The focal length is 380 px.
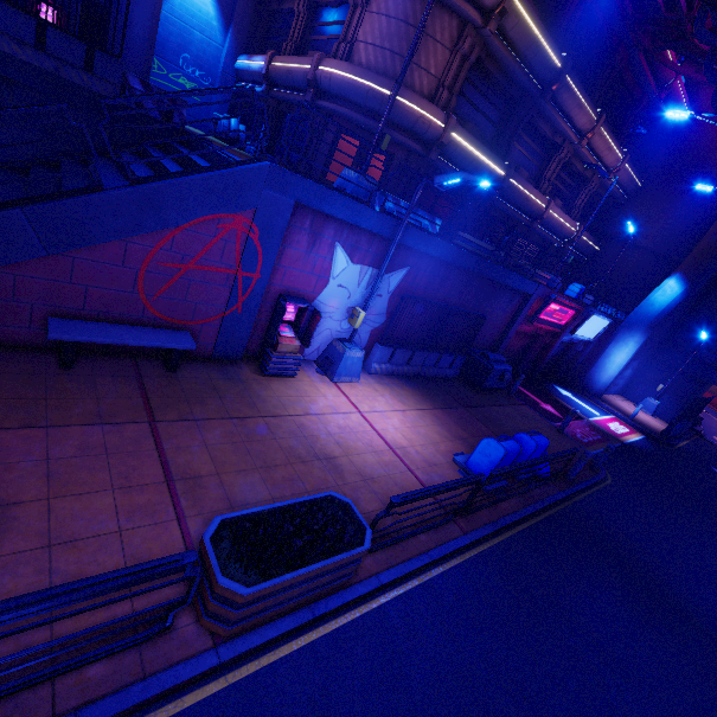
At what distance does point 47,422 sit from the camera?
18.7ft

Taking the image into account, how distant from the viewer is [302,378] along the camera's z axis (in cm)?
1030

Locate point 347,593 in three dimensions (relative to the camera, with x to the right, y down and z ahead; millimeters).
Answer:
(-155, 3319, 5351)

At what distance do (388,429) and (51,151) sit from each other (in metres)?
12.0

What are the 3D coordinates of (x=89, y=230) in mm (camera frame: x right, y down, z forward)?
(-4662, -2218, 6494)

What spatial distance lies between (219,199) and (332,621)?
7.44m

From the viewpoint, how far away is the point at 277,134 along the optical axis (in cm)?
1998

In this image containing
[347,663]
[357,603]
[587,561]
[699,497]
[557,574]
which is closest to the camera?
[347,663]

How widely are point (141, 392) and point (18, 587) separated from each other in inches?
149

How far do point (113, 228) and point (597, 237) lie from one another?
32.6m

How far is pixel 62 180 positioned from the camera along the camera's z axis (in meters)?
9.24

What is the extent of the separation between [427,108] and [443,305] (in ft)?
26.9

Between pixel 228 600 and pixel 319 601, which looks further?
pixel 319 601

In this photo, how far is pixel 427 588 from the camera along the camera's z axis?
624 cm

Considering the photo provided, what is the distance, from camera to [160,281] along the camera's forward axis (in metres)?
7.64

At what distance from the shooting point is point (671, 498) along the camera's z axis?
14590 millimetres

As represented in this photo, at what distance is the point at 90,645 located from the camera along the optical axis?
3.70 meters

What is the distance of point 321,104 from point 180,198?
11.7m

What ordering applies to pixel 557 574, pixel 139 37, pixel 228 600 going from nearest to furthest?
pixel 228 600, pixel 557 574, pixel 139 37

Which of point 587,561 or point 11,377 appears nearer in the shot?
point 11,377

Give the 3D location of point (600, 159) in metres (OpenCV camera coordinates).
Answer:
(14.76, -12.18, 23.51)

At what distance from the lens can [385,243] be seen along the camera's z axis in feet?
35.1
